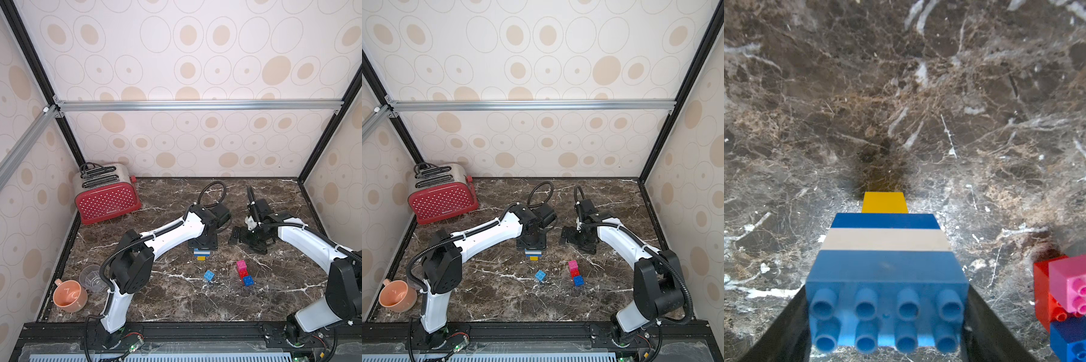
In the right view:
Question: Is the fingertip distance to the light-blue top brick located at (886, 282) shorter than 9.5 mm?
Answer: No

